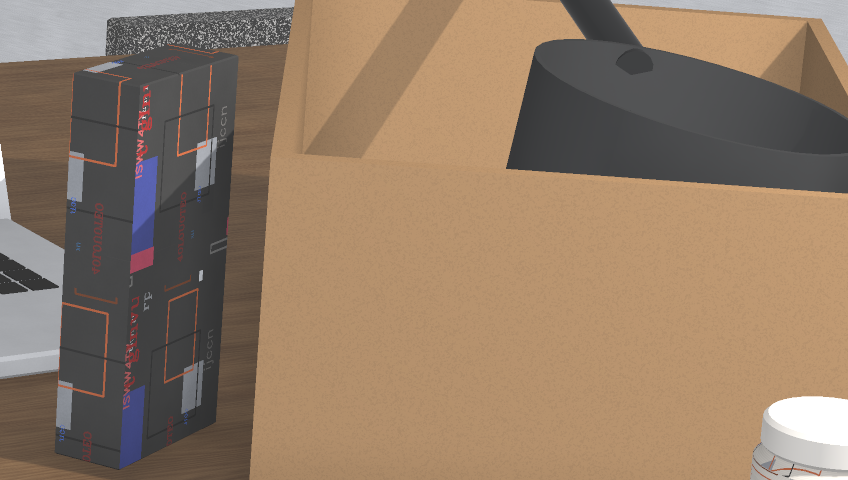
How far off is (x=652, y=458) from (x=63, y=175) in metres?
0.65

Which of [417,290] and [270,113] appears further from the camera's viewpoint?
[270,113]

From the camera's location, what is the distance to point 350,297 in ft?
5.04

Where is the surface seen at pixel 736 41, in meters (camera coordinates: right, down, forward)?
(0.178, -0.113, 1.903)

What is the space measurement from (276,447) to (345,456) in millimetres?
32

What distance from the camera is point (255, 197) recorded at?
2.09 m

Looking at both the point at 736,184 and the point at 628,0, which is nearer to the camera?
the point at 736,184

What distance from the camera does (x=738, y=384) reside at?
154.8cm

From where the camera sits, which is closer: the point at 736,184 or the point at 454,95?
the point at 736,184

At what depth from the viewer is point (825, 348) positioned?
1544mm

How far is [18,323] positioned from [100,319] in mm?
193

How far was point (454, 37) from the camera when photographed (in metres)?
1.90

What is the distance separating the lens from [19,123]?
7.282 feet

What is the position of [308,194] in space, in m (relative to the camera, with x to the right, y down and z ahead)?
(-0.053, -0.021, 1.522)

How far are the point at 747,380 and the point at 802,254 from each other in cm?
6.5

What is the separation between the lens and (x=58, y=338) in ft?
5.73

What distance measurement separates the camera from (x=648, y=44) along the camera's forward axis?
1904 mm
